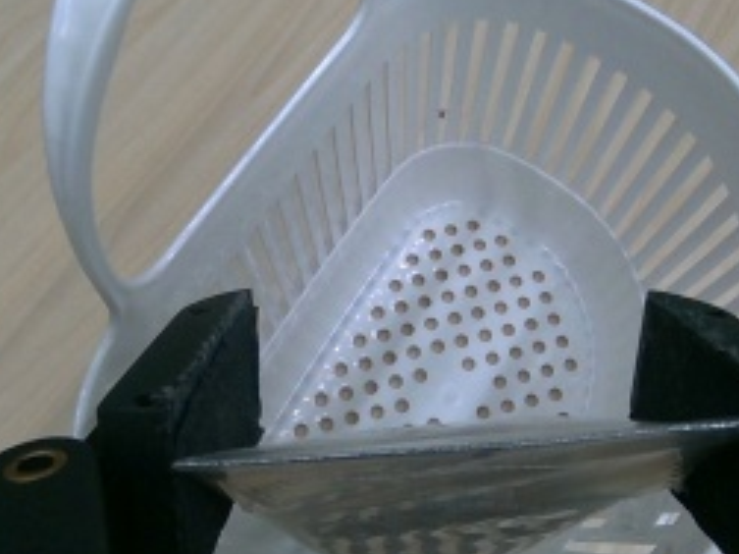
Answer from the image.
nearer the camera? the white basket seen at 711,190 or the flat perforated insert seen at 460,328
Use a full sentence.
Of the two, the white basket seen at 711,190 and the flat perforated insert seen at 460,328, the one nearest the camera is the white basket.
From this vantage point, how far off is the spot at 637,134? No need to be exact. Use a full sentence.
Measured from the camera, the spot at 637,134 is 173 millimeters away.
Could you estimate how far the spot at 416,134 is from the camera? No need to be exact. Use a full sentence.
The range from the camera to the spot at 416,134 is 204 millimeters.
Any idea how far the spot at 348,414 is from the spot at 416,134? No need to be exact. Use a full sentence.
The distance separating the spot at 348,414 and the spot at 416,134 is roughly 94 millimeters.
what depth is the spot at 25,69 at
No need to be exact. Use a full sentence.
The scene depth at the spot at 25,69 is 273 millimeters.
